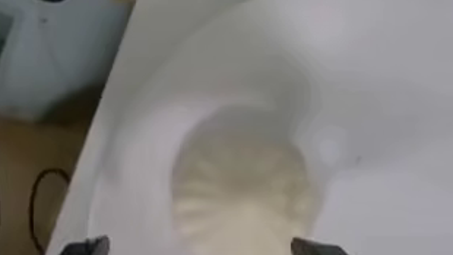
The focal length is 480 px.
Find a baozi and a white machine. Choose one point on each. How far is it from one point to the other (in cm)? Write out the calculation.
Baozi: at (238, 188), depth ≈ 24.1 cm
White machine: at (31, 43), depth ≈ 83.5 cm
Gap in the image plane ≈ 34.3 cm
Depth gap = 83.5 - 24.1 = 59.4 cm
Straight-line distance = √(gap in the image plane² + depth gap²) = √(34.3² + 59.4²) = 68.6 cm
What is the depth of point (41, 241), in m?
1.037
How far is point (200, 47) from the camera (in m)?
0.279
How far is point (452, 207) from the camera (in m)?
0.284
